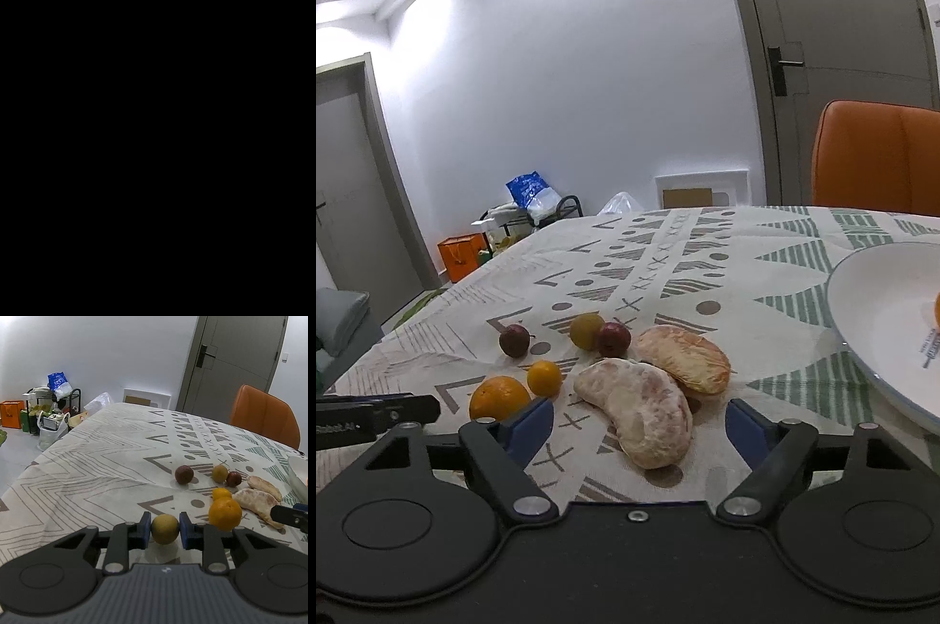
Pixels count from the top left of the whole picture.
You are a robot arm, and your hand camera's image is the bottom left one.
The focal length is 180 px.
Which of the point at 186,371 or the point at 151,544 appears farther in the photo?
the point at 186,371

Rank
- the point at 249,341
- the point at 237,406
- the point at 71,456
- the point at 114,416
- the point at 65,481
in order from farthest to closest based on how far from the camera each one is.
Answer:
1. the point at 249,341
2. the point at 237,406
3. the point at 114,416
4. the point at 71,456
5. the point at 65,481

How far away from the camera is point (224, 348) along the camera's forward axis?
127.2cm

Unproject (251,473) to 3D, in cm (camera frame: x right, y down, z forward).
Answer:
(18.2, 0.5, 29.5)

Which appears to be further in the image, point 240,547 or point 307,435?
point 307,435

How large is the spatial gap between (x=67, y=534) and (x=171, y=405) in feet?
5.50

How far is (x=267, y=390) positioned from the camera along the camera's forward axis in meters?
1.42

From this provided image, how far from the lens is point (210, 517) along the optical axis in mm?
178

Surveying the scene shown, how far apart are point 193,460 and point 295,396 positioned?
146.7cm

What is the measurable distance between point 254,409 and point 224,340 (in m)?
1.07

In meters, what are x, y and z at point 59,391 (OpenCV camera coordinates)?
(-0.919, -0.753, 1.406)

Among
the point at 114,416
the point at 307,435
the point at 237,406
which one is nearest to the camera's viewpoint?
the point at 114,416

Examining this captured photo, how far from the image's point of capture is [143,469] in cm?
24.5

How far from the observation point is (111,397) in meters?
1.64

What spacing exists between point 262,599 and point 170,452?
262 millimetres

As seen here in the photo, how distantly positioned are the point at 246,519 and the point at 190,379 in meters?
1.60

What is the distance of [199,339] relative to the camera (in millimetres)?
1252

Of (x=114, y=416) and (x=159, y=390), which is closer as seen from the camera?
(x=114, y=416)

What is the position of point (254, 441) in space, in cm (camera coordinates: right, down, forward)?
(28.3, -8.5, 43.9)

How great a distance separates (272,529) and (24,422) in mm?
2295

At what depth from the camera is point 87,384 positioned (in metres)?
1.57

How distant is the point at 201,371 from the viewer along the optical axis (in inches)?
56.43

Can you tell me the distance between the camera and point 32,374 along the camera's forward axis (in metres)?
1.47
